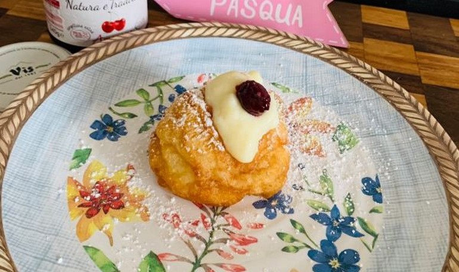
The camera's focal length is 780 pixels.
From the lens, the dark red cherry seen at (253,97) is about 0.43 m away.
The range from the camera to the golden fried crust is 0.43 m.
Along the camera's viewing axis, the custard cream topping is 0.43 m out.
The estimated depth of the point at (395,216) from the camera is 0.43 m.
